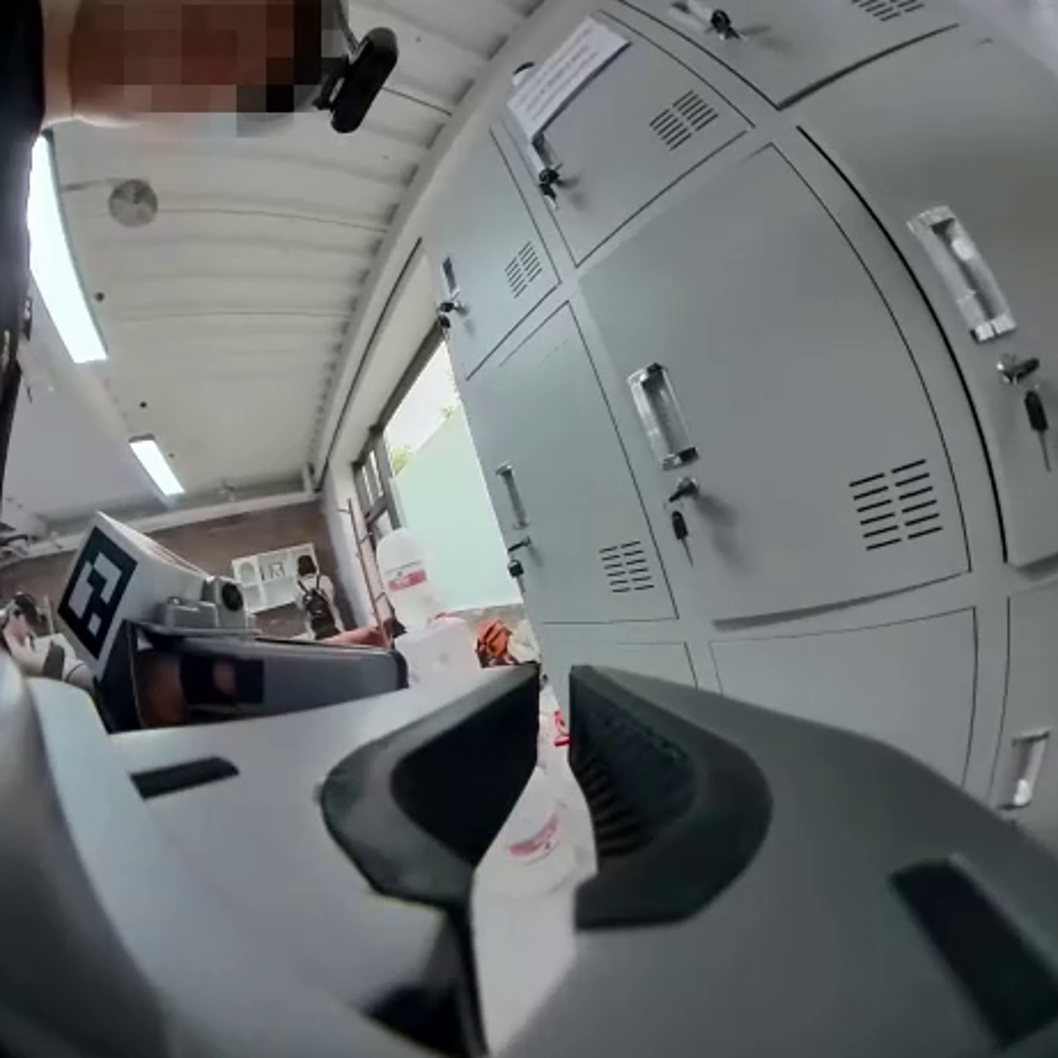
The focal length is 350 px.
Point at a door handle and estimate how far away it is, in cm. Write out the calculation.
Pixel: (664, 414)
Endpoints: (643, 368), (680, 467)
Apparent size = √((680 − 643)² + (467 − 368)²) = 106 px
Real size ≈ 11.1 cm
Distance from the camera = focal length × real size / apparent size = 350 × 11.1 / 106 = 36.7 cm
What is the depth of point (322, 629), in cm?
313.2
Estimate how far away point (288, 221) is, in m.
1.256
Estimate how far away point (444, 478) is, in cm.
248.3
